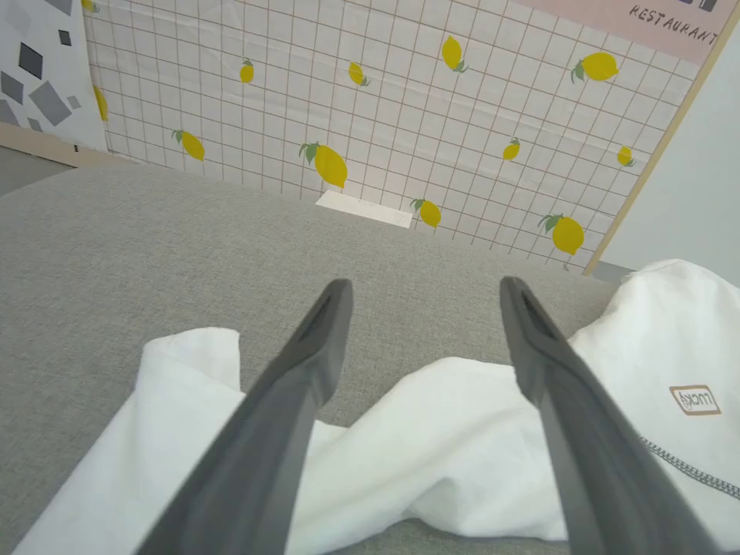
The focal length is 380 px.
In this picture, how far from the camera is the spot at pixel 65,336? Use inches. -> 8.9 in
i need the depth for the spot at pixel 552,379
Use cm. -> 7.5 cm
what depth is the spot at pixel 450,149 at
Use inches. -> 31.9 in
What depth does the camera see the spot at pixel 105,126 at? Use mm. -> 969 mm
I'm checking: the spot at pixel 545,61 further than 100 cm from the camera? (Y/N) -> N
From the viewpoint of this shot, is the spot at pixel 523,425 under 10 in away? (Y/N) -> Y
